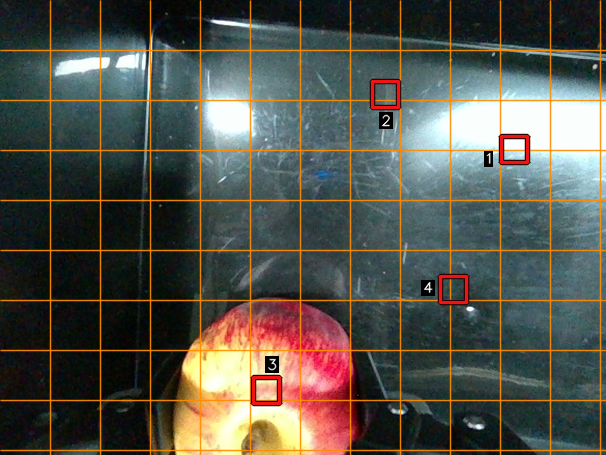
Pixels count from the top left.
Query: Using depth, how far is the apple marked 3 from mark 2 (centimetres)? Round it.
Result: Roughly 12 centimetres
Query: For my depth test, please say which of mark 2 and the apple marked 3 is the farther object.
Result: Mark 2
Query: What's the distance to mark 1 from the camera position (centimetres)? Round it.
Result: Roughly 16 centimetres
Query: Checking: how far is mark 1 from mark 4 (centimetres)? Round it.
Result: Roughly 6 centimetres
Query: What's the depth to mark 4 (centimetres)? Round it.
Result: Roughly 17 centimetres
